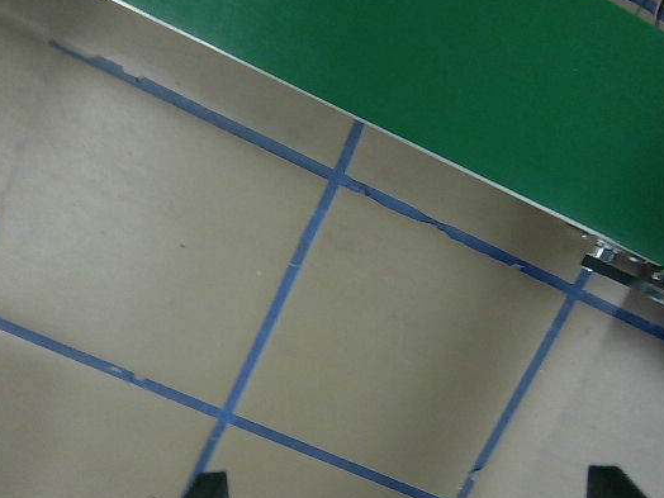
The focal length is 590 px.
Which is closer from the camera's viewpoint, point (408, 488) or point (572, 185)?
point (572, 185)

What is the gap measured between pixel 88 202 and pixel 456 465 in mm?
406

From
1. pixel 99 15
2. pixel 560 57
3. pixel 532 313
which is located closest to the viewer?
pixel 560 57

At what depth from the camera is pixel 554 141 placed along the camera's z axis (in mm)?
419

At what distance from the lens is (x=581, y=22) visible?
40.5cm

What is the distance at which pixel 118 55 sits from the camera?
1.573ft

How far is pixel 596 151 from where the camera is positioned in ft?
1.379

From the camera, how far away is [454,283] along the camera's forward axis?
0.512 m

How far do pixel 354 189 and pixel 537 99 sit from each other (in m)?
0.163

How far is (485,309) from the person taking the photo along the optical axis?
0.516 meters

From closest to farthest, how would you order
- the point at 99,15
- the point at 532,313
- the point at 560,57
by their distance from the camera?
the point at 560,57
the point at 99,15
the point at 532,313

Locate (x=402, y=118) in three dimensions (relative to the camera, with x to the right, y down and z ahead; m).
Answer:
(0.050, -0.092, 0.416)

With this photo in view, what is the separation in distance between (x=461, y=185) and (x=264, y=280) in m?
0.189

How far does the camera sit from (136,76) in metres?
0.482

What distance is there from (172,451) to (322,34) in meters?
0.386

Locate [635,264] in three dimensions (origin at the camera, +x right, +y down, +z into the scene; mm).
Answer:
(245, 12, 460)

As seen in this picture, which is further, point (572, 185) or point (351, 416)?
point (351, 416)

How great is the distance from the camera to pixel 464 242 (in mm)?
504

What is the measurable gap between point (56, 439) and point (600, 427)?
0.503 metres

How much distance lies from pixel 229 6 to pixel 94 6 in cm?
13.8

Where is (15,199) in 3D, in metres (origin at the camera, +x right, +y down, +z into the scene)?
(-0.261, -0.041, 0.501)

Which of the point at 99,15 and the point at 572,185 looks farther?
the point at 99,15

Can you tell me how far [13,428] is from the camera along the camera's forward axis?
53.8 centimetres
